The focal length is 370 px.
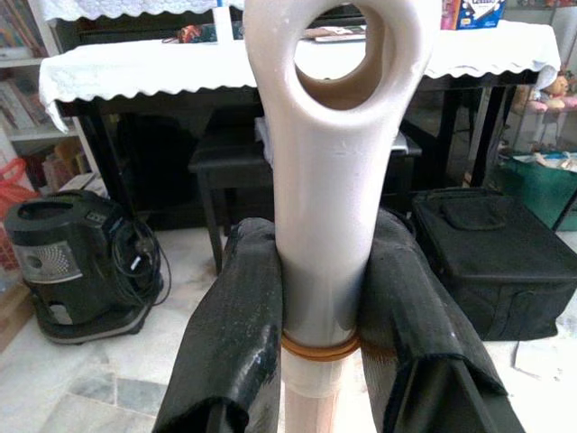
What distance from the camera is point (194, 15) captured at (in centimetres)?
111.3

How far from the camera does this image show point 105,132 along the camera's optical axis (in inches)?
42.61

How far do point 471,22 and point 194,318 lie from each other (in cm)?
118.3

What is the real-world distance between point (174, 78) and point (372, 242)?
39.42 inches

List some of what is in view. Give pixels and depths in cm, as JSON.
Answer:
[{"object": "broom handle", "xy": [330, 179], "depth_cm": 6.4}]

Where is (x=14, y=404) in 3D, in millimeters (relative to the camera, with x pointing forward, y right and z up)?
(869, -654, -454)

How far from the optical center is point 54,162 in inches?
57.36

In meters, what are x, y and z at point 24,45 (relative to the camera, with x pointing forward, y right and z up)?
(1.274, -0.922, 0.577)

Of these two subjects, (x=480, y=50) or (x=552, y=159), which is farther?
(x=552, y=159)

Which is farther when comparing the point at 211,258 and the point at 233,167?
the point at 211,258

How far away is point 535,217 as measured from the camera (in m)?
1.06

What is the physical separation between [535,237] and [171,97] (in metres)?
1.04

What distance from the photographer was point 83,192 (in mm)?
999

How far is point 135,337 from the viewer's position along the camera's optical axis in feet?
3.31

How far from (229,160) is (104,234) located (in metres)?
0.37

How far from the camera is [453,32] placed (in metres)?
1.00

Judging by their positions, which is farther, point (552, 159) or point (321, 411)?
point (552, 159)

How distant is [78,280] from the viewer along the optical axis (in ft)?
3.03
